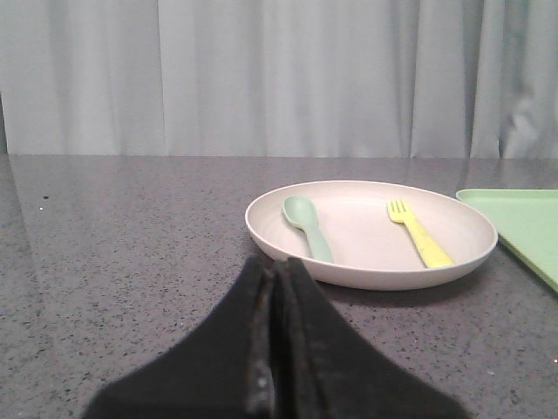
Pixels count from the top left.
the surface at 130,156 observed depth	30.4 inches
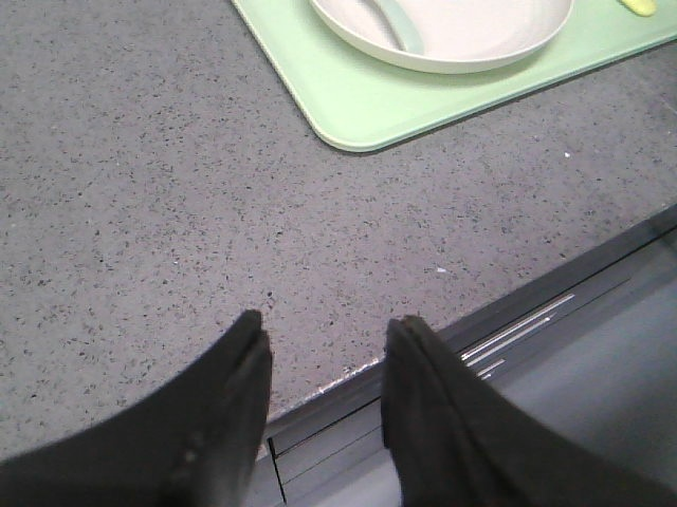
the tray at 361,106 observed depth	14.8 inches
